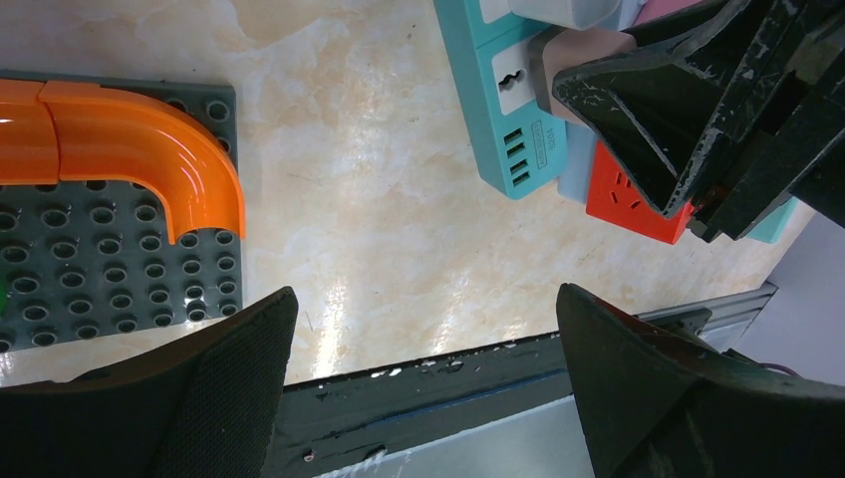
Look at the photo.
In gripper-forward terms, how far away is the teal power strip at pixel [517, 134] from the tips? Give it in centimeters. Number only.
12.6
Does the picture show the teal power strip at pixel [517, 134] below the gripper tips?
no
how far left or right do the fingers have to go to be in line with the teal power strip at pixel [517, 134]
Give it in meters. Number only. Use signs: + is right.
+0.051
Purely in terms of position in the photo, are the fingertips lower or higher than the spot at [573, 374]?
higher
